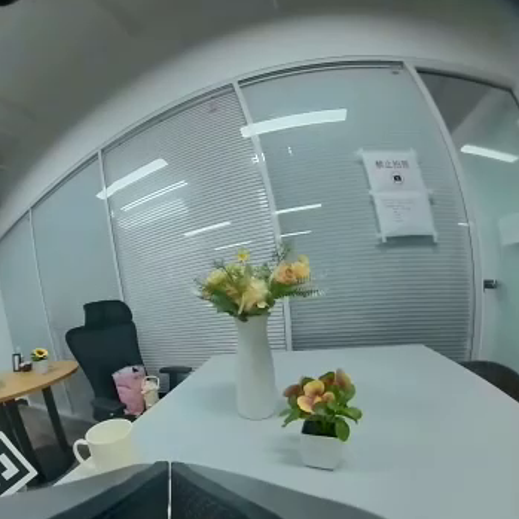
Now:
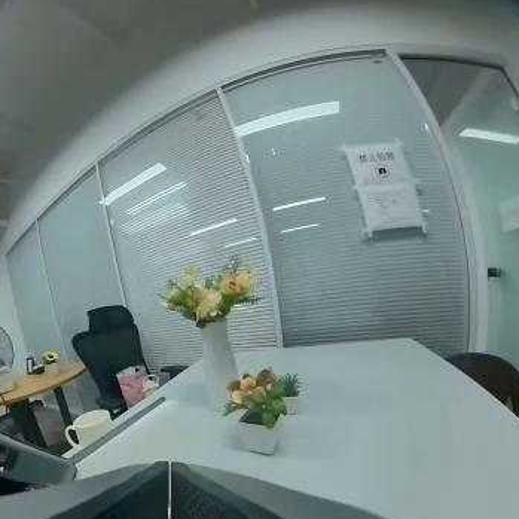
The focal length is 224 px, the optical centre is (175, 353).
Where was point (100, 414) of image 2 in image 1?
[121, 424]
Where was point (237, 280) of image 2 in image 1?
[293, 267]
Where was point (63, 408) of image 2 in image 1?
[51, 408]
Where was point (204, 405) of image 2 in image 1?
[233, 411]
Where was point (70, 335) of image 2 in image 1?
[62, 330]
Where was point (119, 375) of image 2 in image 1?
[115, 375]
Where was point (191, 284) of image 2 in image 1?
[236, 269]
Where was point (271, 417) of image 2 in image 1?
[344, 427]
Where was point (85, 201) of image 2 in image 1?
[84, 191]
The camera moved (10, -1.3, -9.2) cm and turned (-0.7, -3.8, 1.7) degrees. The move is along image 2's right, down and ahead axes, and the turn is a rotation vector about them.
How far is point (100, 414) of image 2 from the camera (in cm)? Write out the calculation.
Same point in image 1: (121, 424)
Lens distortion: small
With the camera's turn undone = (121, 424) rotated by (0.7, 3.8, -1.7) degrees = (139, 421)
Parallax in x = 139 - 100 = 39 px
Pixels from centre = 139 - 175 = -36 px
Depth = (focal length * move right - pixels from centre * move ahead) / parallax = (224 * 10 - (-36) * (-9.2)) / 39 = (2240 - 331.2) / 39 = 1908.8 / 39 = 48.9 cm
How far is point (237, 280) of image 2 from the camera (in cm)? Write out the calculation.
Same point in image 1: (293, 267)
Lens distortion: too large to triangulate
Estimated depth: about 43.8 cm
